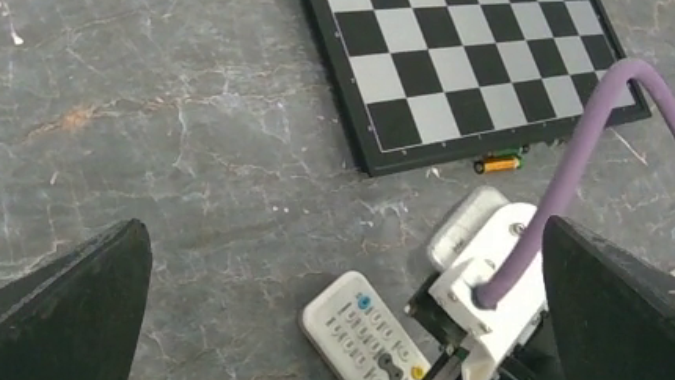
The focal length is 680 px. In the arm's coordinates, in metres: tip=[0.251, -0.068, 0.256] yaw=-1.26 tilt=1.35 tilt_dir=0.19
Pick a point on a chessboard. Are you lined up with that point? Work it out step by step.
Chessboard: pixel (468, 46)
Going straight down, the gripper lands at: (126, 371)
Error right in the image ≈ 0.222 m
Error up in the image ≈ 0.252 m
Image right, in the arm's axes = (cos(yaw), sin(yaw)) = (cos(-1.26), sin(-1.26)) = (0.306, -0.952)
Image up, in the arm's axes = (-sin(yaw), cos(yaw)) = (0.952, 0.306)
Move = error right × image right + error up × image up = 0.222 × (0.306, -0.952) + 0.252 × (0.952, 0.306) = (0.308, -0.134) m
New position = tip + move = (0.251, -0.068) + (0.308, -0.134) = (0.559, -0.202) m
Distance to move = √(0.308² + (-0.134)²) = 0.336 m
Lined up (within 0.02 m)? 0.336 ≥ 0.02, so no
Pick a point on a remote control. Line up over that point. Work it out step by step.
Remote control: pixel (358, 336)
Going straight down, the gripper lands at: (126, 371)
Error right in the image ≈ 0.124 m
Error up in the image ≈ 0.023 m
Image right, in the arm's axes = (cos(yaw), sin(yaw)) = (cos(-1.26), sin(-1.26)) = (0.306, -0.952)
Image up, in the arm's axes = (-sin(yaw), cos(yaw)) = (0.952, 0.306)
Move = error right × image right + error up × image up = 0.124 × (0.306, -0.952) + 0.023 × (0.952, 0.306) = (0.060, -0.111) m
New position = tip + move = (0.251, -0.068) + (0.060, -0.111) = (0.311, -0.179) m
Distance to move = √(0.060² + (-0.111)²) = 0.126 m
Lined up before the move (within 0.02 m)? 0.126 ≥ 0.02, so no
